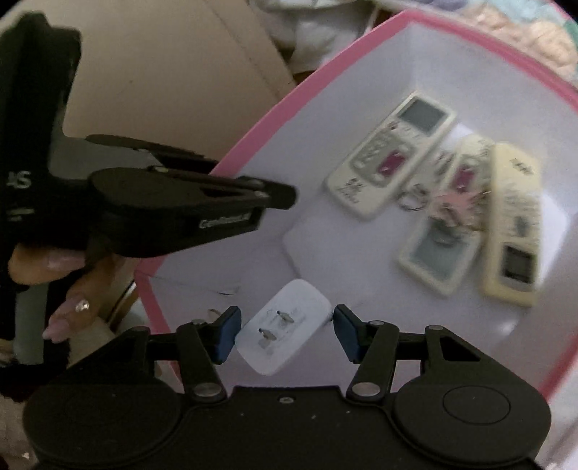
Prompt: What's the distance from my viewpoint to the box at <252, 144>? Round it.
Response: 15 cm

Prompt: What's the distance from my viewpoint to the remotes at <392, 155>? Round it.
Response: 20 cm

Prompt: What's the distance from my viewpoint to the white plug adapter at <285, 327>? Round it.
Response: 12 cm

Prompt: What's the distance from my viewpoint to pixel <266, 77>? Round it.
Response: 24 cm

Prompt: What's the distance from my viewpoint to pixel <320, 252>? Round it.
Response: 22 cm

Prompt: What's the distance from my viewpoint to pixel <295, 268>? Round it.
Response: 23 cm

Prompt: What depth would a depth sensor at the camera report for pixel <197, 95>? Round it.
Response: 21 cm

Prompt: What distance separates the remotes at <392, 155> from the box at <252, 144>? Round it.
Response: 12 cm

